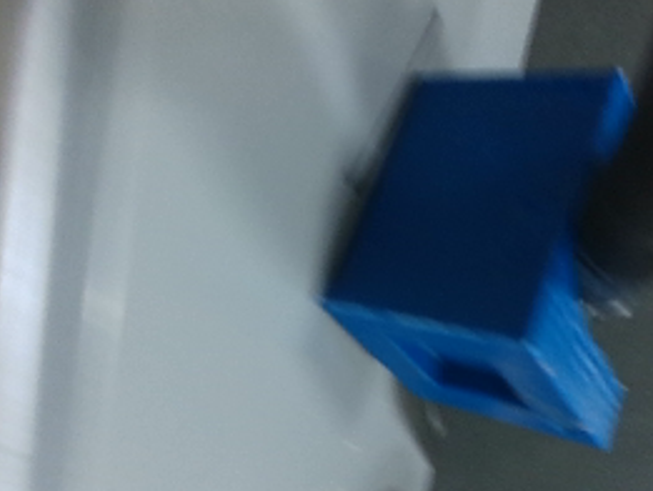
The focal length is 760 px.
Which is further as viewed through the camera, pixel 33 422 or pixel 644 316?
pixel 644 316

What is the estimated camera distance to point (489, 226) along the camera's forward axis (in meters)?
0.119

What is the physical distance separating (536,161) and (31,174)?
0.077 meters

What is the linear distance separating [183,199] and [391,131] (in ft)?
0.196

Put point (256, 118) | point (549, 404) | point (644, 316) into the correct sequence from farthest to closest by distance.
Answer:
point (644, 316) > point (549, 404) > point (256, 118)

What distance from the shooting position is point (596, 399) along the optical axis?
0.127 meters

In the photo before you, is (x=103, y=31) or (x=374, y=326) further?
(x=374, y=326)

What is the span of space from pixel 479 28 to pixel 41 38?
5.07 inches

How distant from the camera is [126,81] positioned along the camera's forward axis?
8.0 cm

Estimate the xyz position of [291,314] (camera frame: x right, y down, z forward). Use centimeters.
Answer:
(-0.6, 1.1, 12.5)

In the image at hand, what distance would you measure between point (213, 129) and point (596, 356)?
0.073 meters

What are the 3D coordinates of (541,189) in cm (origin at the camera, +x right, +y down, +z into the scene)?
(3.3, -0.9, 11.8)

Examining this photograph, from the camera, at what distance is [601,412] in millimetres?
130

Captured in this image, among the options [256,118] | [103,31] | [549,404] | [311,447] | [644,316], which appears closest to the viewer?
[103,31]

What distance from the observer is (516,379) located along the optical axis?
0.394ft

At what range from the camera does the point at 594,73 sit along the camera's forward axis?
0.406 feet

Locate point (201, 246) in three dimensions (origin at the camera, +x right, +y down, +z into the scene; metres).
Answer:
(-0.016, 0.000, 0.097)

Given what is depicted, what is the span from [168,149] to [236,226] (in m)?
0.019

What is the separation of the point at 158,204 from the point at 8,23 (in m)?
0.025

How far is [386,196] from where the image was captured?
0.134 m

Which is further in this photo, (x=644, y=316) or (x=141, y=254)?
(x=644, y=316)

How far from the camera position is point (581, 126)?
120mm

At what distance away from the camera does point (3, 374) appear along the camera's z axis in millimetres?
77
